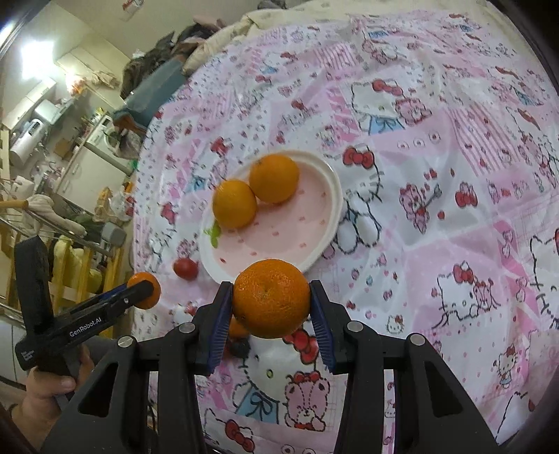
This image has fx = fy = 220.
In this image, the depth of the spot at <339, 114> is roughly 11.0 inches.
The camera is separated from the spot at <183, 343> by 2.6 inches.
The distance between the lens and the spot at <437, 259> is 6.2 inches.
The depth of the spot at <428, 127> is 7.4 inches.
Seen from the camera, the spot at <105, 191> lies further off than the spot at <397, 173> by about 58.3 inches.
A string stretched from the spot at <105, 191> to the spot at <183, 343> would measure 92.3 inches.
